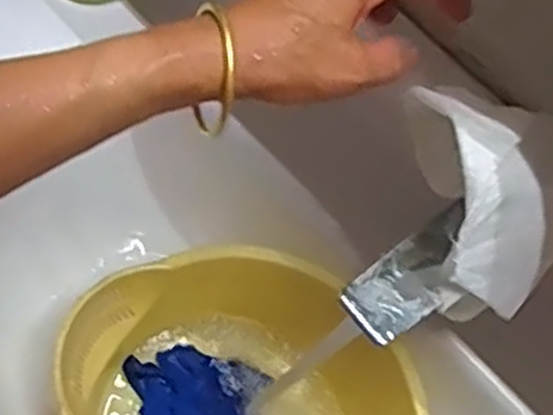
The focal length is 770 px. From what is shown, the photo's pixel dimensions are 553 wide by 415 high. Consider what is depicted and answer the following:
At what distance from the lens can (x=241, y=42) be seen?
1.119 ft

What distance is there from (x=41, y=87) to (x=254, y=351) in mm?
360

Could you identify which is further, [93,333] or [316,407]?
[316,407]

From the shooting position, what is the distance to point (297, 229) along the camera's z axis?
663 millimetres

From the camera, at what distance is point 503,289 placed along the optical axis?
1.459 ft

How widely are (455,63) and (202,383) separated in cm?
29.5

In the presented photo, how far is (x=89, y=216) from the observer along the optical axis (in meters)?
0.624

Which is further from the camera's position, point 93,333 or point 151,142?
point 151,142

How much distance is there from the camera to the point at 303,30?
0.345m

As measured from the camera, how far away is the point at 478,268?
41.8 cm

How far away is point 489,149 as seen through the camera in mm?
379

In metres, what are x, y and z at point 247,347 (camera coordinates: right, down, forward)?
(-0.025, 0.113, 0.626)

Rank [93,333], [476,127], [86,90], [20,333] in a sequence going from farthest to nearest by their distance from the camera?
[20,333], [93,333], [476,127], [86,90]

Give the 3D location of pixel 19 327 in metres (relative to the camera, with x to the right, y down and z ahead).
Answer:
(-0.208, 0.096, 0.597)

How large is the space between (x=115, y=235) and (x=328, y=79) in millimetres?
330

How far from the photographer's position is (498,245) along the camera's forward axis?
41.4 centimetres

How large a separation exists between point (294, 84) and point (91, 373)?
0.298m

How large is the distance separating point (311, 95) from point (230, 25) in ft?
0.160

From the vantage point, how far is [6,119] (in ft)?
1.008

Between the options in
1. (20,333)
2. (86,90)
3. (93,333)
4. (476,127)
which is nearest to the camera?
(86,90)

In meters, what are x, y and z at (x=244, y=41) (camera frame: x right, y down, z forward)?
(-0.015, -0.070, 0.342)

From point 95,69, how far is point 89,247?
0.328 metres

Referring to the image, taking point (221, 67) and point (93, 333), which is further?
point (93, 333)
